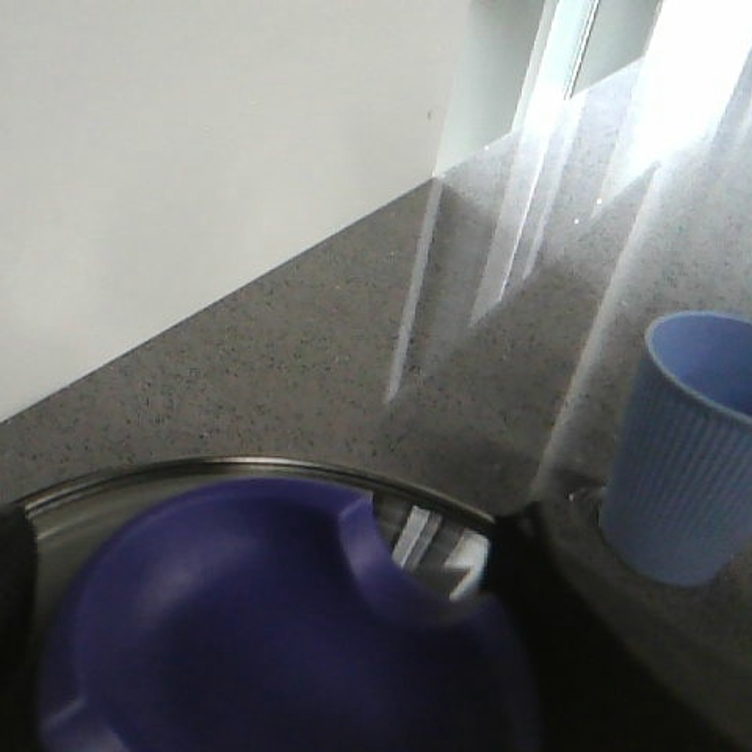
Measured along the approach axis, the fingertips are short of the light blue ribbed cup by 19.4 cm.
The side-to-side move that centers the gripper on the light blue ribbed cup is 18.5 cm to the right.
